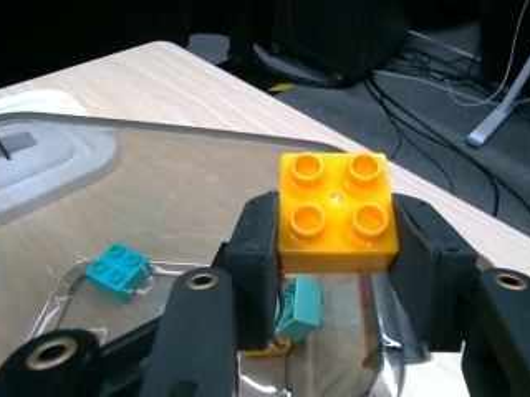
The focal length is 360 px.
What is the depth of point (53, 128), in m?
0.22
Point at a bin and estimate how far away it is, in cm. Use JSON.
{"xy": [161, 177], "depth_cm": 24.6}
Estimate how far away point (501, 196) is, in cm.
140.1
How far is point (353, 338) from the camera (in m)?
0.18
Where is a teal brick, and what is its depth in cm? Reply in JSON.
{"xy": [116, 270], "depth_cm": 26.4}
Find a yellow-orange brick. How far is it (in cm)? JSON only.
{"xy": [335, 214], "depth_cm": 9.7}
